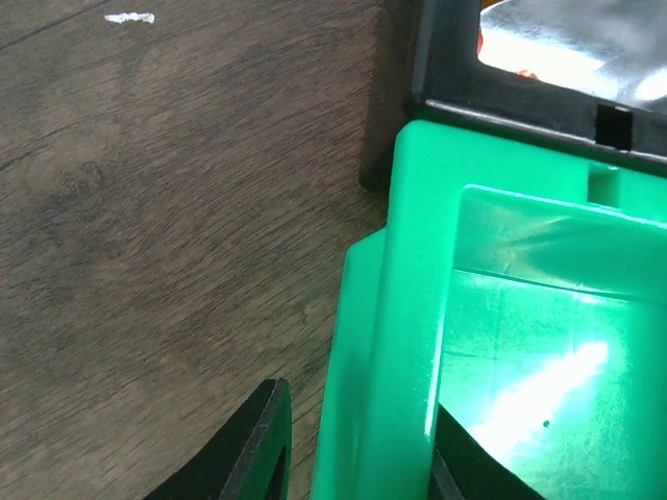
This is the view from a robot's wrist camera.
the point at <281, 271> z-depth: 13.4 centimeters.
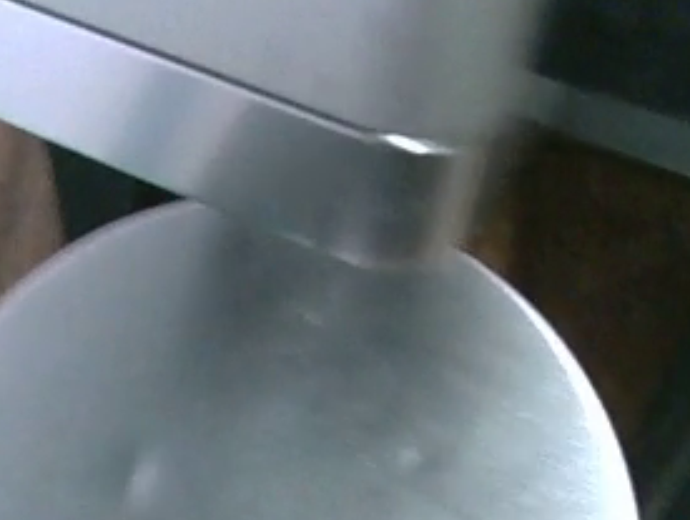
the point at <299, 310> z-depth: 11.0 centimeters.
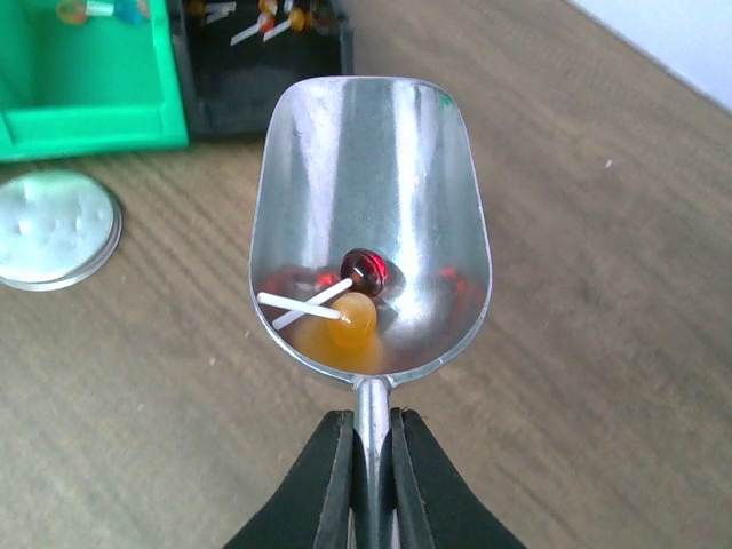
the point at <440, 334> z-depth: 10.3 centimeters.
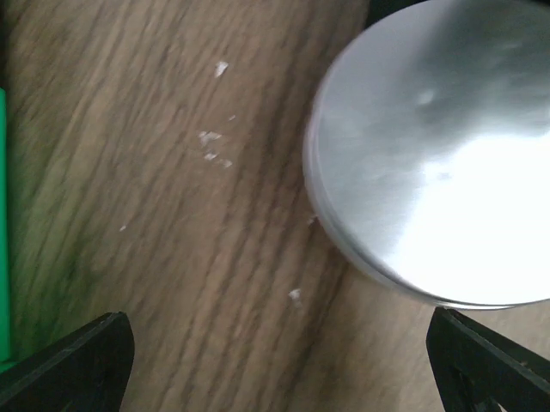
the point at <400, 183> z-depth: 8.2 centimeters.
